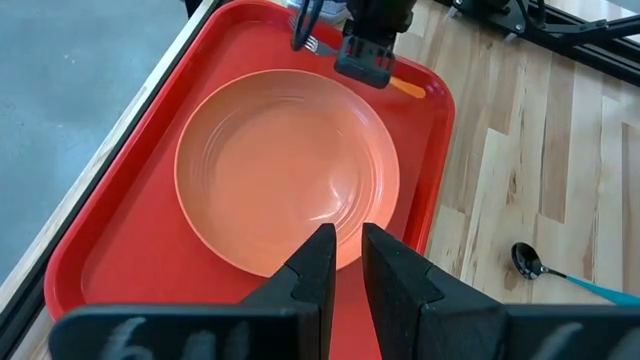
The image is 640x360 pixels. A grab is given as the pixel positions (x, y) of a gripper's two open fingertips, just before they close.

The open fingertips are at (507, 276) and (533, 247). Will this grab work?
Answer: Yes

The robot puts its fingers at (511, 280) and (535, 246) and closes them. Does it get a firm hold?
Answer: Yes

